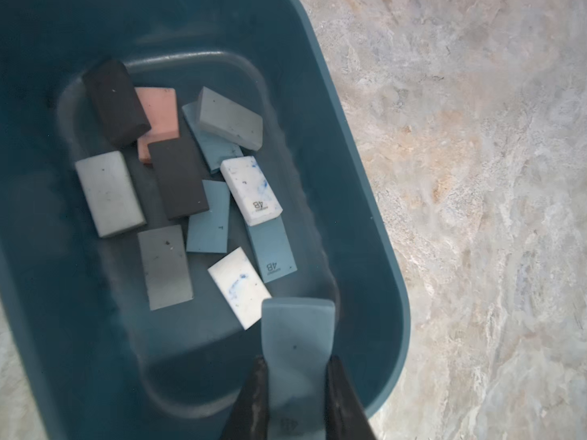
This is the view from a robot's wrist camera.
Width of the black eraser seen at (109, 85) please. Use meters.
0.025 meters
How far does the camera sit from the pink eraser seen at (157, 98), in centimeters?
17.3 centimeters
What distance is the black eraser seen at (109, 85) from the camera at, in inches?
6.4 inches
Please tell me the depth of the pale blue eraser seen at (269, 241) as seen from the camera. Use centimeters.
18.3 centimeters
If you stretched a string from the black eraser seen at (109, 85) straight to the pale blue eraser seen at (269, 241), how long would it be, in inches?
5.2 inches
